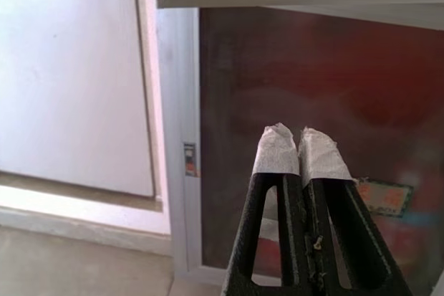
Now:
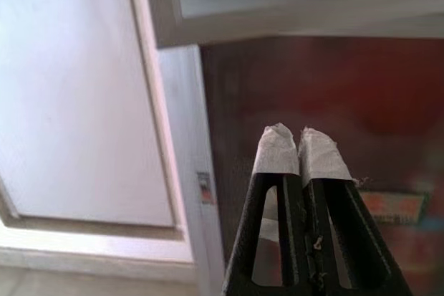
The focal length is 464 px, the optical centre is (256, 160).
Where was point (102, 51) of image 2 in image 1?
[96, 9]
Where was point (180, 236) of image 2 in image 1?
[159, 207]
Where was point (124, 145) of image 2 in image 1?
[110, 109]
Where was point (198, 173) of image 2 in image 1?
[184, 144]
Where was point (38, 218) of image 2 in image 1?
[14, 176]
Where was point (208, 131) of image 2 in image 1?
[199, 102]
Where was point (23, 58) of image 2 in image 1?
[13, 7]
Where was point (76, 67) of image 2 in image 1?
[68, 23]
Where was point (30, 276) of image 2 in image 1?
[1, 233]
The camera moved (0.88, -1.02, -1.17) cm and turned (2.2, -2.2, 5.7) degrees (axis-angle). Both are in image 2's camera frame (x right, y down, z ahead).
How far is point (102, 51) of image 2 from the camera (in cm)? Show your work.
Same point in image 1: (96, 9)
Lens distortion: small
With the camera's turn undone = (96, 9) rotated by (-2.2, 2.2, -5.7) degrees = (104, 46)
Shift in y = 46 - 51 = -5 px, too small to triangulate
Depth by eye ≈ 101.1 cm
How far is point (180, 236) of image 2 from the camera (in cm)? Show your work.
Same point in image 1: (159, 207)
Lens distortion: small
With the camera's turn undone = (159, 207) rotated by (-2.2, 2.2, -5.7) degrees = (183, 233)
Shift in x = 183 - 180 = 3 px, too small to triangulate
Depth by eye ≈ 130.6 cm
